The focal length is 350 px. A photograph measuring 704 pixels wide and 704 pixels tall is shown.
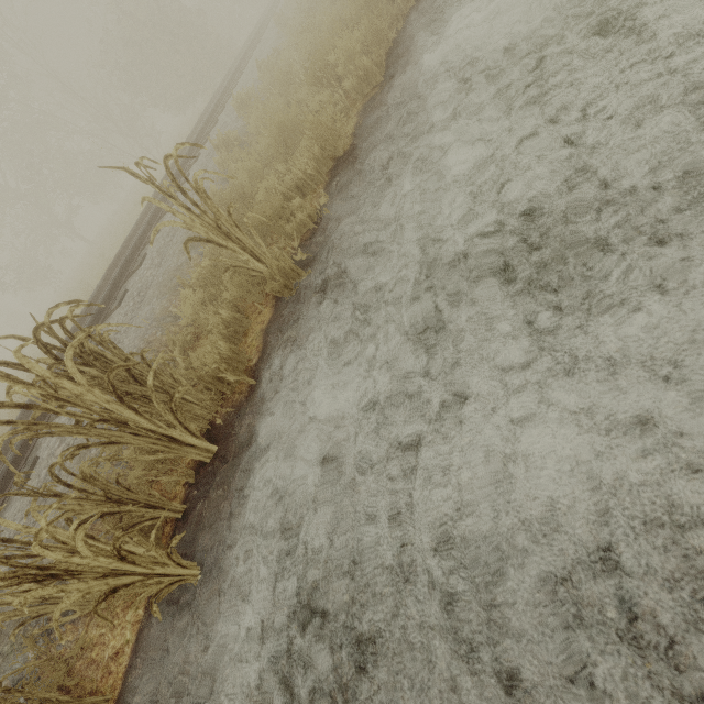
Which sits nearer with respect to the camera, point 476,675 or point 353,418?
point 476,675

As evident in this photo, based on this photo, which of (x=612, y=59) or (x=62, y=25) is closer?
(x=612, y=59)

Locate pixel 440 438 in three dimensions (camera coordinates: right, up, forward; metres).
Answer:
(0.51, -0.50, 2.04)

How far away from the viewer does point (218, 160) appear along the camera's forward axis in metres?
7.04

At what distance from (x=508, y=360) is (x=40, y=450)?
5.84 meters

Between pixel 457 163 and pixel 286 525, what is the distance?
3312mm

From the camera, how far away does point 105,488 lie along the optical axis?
2.69 meters

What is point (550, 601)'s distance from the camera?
142cm

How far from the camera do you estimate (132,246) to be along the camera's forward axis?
7.06 m

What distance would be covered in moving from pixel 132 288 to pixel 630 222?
6.76 m

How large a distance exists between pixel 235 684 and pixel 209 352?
2627mm

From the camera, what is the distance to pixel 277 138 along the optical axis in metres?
5.34

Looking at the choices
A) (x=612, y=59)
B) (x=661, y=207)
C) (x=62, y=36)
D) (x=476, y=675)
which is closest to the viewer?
(x=476, y=675)

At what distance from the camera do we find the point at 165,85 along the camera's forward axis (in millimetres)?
19734

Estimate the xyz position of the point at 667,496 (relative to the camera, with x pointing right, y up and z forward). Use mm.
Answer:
(1220, -560, 1362)

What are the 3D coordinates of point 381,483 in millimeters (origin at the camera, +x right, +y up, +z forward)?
(176, -795, 2129)

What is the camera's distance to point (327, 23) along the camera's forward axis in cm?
658

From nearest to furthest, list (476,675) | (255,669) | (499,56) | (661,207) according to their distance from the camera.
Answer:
1. (476,675)
2. (661,207)
3. (255,669)
4. (499,56)

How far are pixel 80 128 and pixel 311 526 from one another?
26421 mm

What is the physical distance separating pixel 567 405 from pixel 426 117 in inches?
141

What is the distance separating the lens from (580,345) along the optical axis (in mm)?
1810

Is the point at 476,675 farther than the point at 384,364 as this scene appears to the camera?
No

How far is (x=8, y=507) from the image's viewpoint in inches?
170
